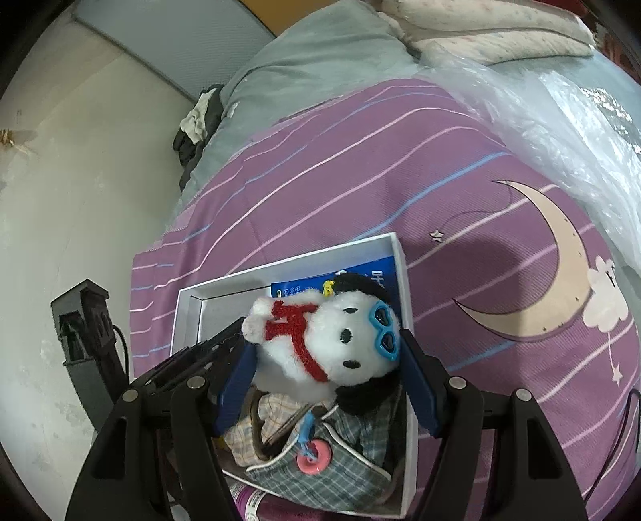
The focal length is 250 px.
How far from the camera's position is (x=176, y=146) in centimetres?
63.5

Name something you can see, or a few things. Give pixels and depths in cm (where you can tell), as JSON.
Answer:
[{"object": "pink bottle", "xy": [257, 501]}, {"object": "checked cloth pouch", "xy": [333, 465], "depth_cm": 11.0}, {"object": "white plush dog", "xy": [321, 341], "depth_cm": 9.7}]

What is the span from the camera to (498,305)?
124 millimetres

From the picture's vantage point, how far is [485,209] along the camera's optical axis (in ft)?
0.47

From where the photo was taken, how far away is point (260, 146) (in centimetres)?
28.2

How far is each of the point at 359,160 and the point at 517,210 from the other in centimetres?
14.0

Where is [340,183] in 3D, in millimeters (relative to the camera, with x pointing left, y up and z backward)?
(-13, 76, -210)

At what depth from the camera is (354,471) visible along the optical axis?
0.10 m

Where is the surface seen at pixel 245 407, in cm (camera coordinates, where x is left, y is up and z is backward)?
(6.1, -10.5, -15.6)

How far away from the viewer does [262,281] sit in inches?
9.15

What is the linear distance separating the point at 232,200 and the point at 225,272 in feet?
0.28

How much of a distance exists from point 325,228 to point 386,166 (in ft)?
0.25

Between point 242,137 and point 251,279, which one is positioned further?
point 242,137

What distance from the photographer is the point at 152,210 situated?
0.55 meters

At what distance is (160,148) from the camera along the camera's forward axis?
0.59 metres

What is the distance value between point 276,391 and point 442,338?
10.8 cm

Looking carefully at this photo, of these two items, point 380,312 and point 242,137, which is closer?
point 380,312

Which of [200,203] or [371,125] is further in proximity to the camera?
[200,203]
